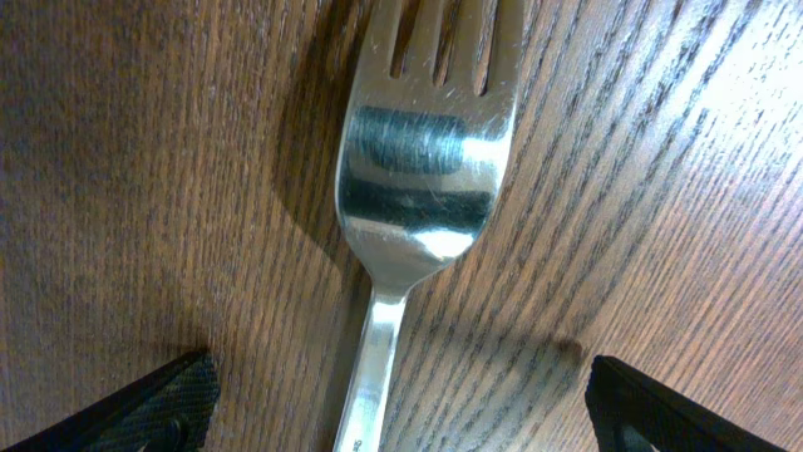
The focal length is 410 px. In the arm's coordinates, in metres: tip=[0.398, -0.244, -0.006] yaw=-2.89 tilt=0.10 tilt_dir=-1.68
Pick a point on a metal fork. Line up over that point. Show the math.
Metal fork: pixel (428, 132)
Where the gripper would land: (397, 374)
Error right in the image ~ 0.004 m
Error up in the image ~ 0.057 m
Image right, in the arm's axes = (cos(yaw), sin(yaw)) = (cos(-2.89), sin(-2.89)) = (-0.969, -0.249)
Image up, in the arm's axes = (-sin(yaw), cos(yaw)) = (0.249, -0.969)
Move = error right * image right + error up * image up = 0.004 * (-0.969, -0.249) + 0.057 * (0.249, -0.969) = (0.010, -0.056) m
Goal = tip + move = (0.398, -0.244) + (0.010, -0.056) = (0.408, -0.300) m
Length of the move = sqrt(0.010**2 + (-0.056)**2) = 0.057 m
Lined up before the move (within 0.02 m)? 0.057 >= 0.02, so no
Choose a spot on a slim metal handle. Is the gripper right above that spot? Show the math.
Slim metal handle: pixel (366, 399)
Where the gripper would land: (397, 374)
Error right in the image ~ -0.008 m
Error up in the image ~ -0.005 m
Image right, in the arm's axes = (cos(yaw), sin(yaw)) = (cos(-2.89), sin(-2.89)) = (-0.969, -0.249)
Image up, in the arm's axes = (-sin(yaw), cos(yaw)) = (0.249, -0.969)
Move = error right * image right + error up * image up = -0.008 * (-0.969, -0.249) + (-0.005) * (0.249, -0.969) = (0.007, 0.007) m
Goal = tip + move = (0.398, -0.244) + (0.007, 0.007) = (0.405, -0.237) m
Length of the move = sqrt(0.007**2 + 0.007**2) = 0.010 m
Lined up (within 0.02 m)? 0.010 < 0.02, so yes
